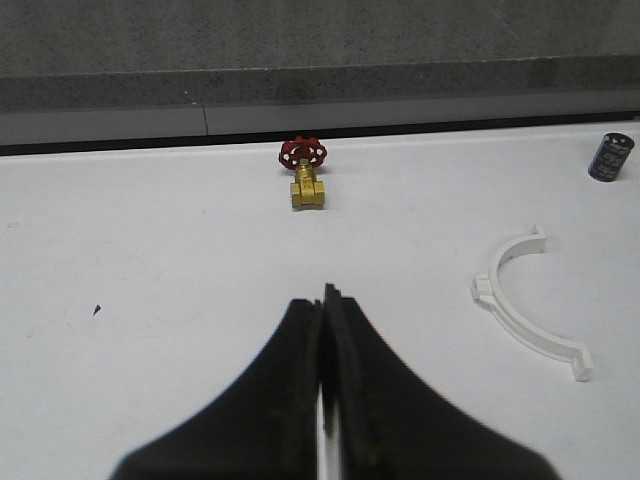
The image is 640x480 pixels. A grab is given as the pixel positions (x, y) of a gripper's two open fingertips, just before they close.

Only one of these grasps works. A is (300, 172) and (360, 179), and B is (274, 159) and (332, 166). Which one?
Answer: B

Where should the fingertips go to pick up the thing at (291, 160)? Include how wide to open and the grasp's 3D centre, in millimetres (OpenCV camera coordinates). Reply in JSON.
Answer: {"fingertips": [[285, 177], [325, 176]], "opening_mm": 42, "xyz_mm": [-16, -43, 518]}

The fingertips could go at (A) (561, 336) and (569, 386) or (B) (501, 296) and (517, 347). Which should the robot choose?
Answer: A

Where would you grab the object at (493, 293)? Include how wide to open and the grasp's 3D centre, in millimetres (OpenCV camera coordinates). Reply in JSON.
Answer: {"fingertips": [[460, 290], [509, 292]], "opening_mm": 42, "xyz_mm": [141, 64, 425]}

